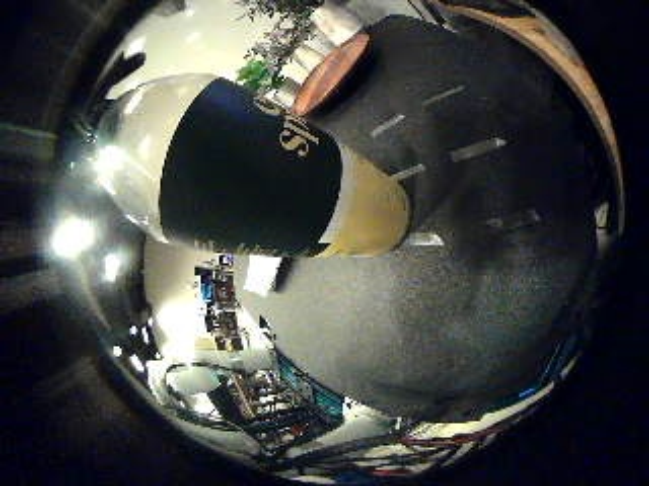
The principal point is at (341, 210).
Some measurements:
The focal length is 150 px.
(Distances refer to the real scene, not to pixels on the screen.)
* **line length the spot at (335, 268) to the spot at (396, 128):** 18.6 cm
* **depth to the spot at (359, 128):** 20.9 cm
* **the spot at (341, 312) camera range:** 15.9 cm
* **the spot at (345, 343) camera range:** 14.4 cm
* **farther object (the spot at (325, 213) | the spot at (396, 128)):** the spot at (396, 128)
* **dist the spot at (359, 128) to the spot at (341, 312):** 24.9 cm
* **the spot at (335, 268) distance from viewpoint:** 18.1 cm
